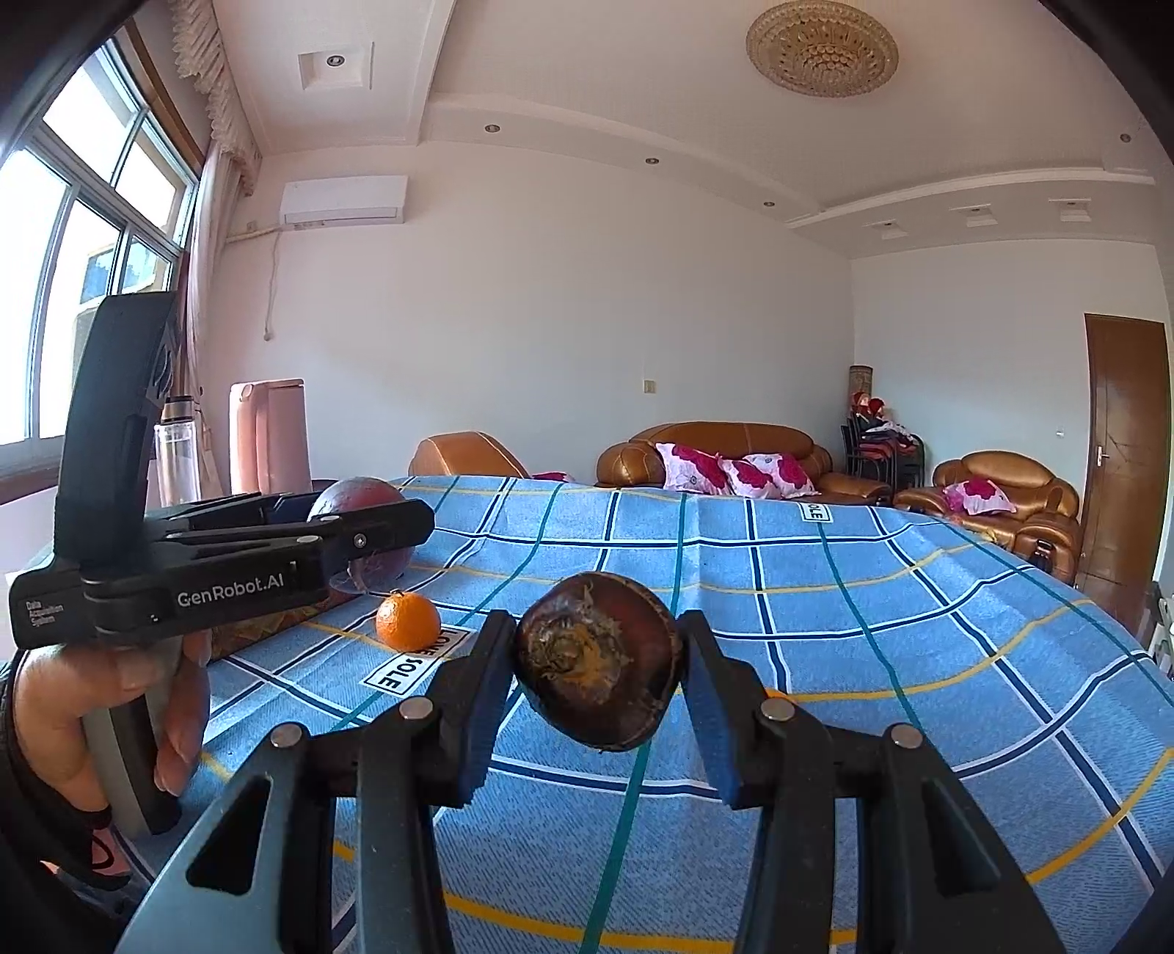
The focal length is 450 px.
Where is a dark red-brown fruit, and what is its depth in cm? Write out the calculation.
Position in the image: (596, 647)
Edges: (521, 619), (672, 694)
Span in the image = √((672 − 521)² + (694 − 619)²) = 169 px
Actual span ≈ 4.0 cm
Depth = focal length × actual span / span in the image = 450 × 4.0 / 169 = 10.7 cm
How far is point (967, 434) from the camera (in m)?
2.858
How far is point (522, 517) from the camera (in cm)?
53.1
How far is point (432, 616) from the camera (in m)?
0.289
